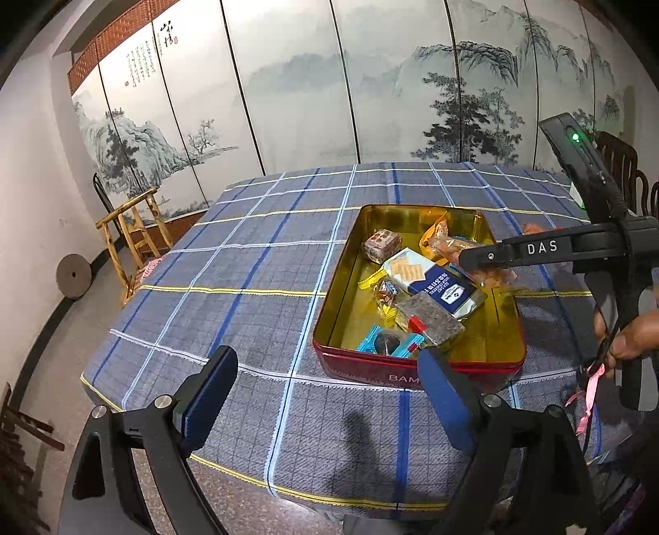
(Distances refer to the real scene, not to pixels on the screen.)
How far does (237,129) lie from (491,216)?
1213 millimetres

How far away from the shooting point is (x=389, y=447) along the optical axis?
162 millimetres

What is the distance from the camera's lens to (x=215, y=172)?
1.267 m

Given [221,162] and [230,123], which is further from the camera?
[221,162]

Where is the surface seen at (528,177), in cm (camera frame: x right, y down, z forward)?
(54.9, -28.2, 49.2)

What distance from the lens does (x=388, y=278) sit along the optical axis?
277 mm

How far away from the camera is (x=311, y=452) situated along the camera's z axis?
0.168 metres

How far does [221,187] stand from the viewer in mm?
1331

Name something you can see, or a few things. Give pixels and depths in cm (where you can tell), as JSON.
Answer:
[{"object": "gold-lined red tin", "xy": [506, 329], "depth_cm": 19.2}, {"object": "bag", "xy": [490, 276], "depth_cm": 19.0}, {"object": "wooden chair", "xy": [132, 234]}, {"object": "stone wheel", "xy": [74, 275]}]

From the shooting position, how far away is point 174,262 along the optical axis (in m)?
0.428

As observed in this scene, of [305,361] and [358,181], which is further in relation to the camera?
[358,181]

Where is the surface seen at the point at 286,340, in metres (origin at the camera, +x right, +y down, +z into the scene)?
(-0.044, 0.063, 0.258)

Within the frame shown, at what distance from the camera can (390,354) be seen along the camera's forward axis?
19.7 centimetres

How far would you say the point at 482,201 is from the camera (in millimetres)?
412

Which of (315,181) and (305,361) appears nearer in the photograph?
(305,361)

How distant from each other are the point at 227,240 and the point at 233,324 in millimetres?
215

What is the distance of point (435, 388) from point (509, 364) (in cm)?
10.2

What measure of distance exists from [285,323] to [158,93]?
158.5 cm
